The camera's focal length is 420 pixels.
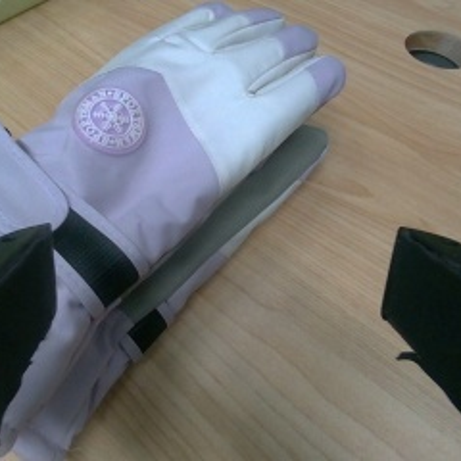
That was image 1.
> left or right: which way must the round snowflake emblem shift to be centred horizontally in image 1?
Right.
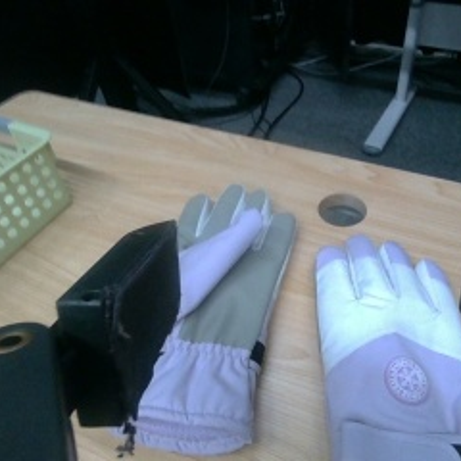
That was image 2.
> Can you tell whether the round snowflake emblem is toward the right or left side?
Right.
